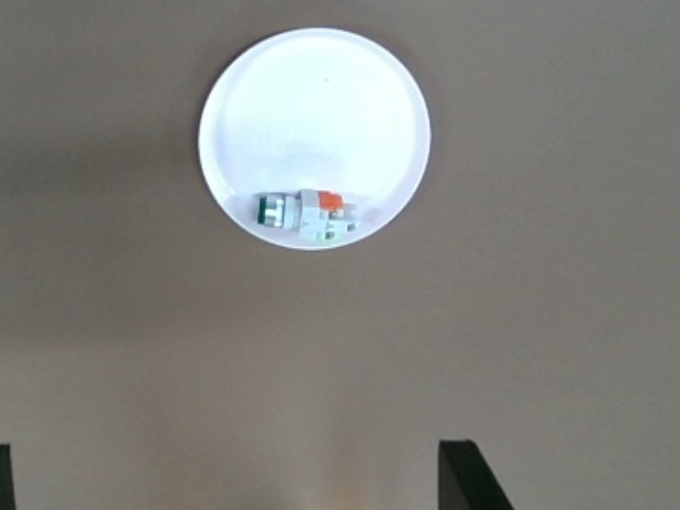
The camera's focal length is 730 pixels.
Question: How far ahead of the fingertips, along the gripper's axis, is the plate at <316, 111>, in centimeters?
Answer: 43.1

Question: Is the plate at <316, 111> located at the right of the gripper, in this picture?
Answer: Yes

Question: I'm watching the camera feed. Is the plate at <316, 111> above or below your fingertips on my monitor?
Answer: Above

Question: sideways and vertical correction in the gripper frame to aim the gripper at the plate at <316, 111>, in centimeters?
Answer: 5.0 to the right and 7.7 up

